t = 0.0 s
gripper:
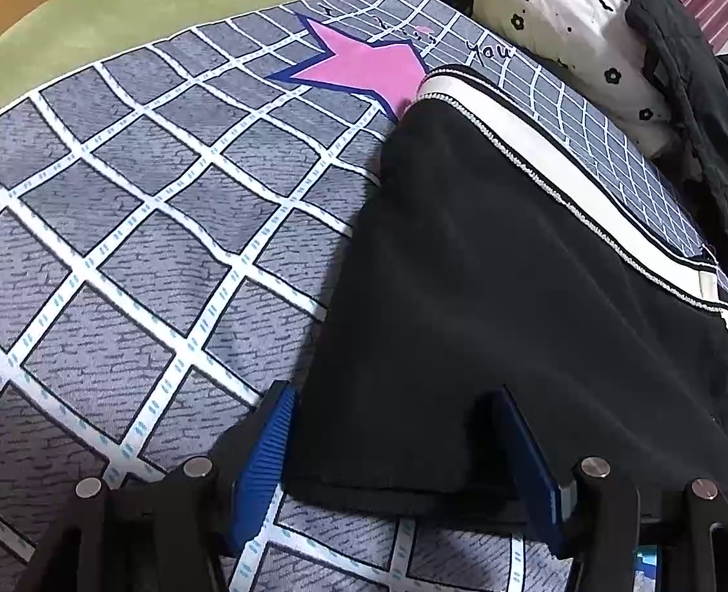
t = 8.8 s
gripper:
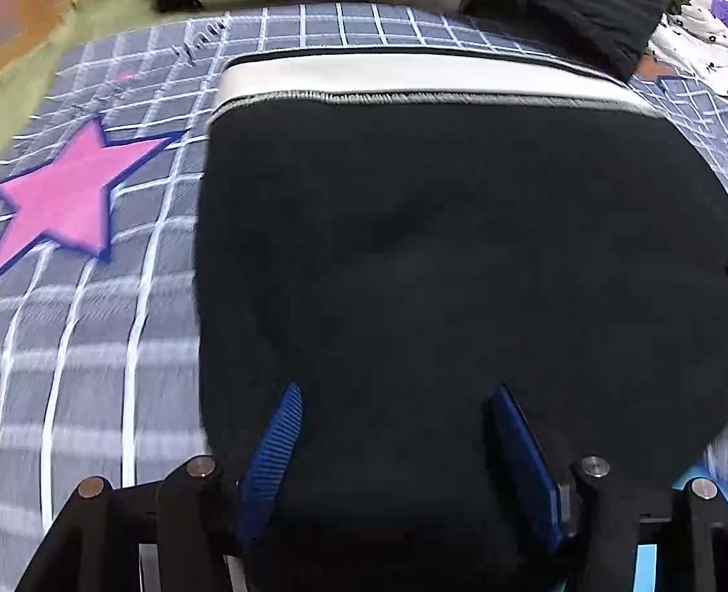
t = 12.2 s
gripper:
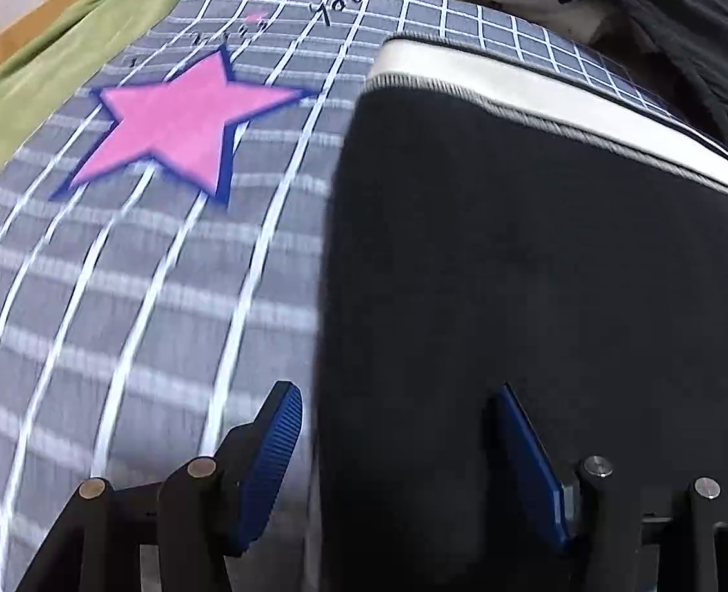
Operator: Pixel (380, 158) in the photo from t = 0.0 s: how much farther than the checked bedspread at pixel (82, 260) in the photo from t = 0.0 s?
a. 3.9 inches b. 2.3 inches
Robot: a. 3.9 inches
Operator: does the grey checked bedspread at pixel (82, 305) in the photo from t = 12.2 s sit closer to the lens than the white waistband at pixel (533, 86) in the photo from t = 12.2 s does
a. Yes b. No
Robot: a. Yes
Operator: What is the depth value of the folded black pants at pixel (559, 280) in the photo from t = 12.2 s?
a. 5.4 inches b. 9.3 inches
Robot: a. 5.4 inches
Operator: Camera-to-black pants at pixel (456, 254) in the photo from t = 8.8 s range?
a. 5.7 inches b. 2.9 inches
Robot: a. 5.7 inches
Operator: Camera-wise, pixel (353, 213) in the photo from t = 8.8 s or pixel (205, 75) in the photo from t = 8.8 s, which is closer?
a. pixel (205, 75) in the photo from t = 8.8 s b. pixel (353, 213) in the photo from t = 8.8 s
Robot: b. pixel (353, 213) in the photo from t = 8.8 s
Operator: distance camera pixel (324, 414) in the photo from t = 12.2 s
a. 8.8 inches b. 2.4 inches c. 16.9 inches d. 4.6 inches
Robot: d. 4.6 inches
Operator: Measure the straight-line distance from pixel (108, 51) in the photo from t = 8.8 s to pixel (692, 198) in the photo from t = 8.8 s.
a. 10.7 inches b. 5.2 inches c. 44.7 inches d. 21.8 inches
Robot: d. 21.8 inches
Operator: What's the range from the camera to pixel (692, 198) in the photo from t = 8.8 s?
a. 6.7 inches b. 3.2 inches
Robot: a. 6.7 inches
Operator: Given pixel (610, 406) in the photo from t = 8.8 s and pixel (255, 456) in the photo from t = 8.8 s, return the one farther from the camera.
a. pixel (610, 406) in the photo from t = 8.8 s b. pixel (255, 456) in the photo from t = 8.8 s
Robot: a. pixel (610, 406) in the photo from t = 8.8 s
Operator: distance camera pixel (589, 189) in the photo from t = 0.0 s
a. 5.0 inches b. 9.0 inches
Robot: b. 9.0 inches
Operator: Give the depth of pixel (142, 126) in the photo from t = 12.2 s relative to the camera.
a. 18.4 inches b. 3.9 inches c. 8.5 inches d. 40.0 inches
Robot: c. 8.5 inches
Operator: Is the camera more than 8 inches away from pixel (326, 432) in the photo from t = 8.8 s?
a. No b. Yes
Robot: a. No
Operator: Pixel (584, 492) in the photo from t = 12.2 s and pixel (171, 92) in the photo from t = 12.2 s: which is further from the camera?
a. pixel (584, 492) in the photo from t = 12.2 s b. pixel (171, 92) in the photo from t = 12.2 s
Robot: b. pixel (171, 92) in the photo from t = 12.2 s
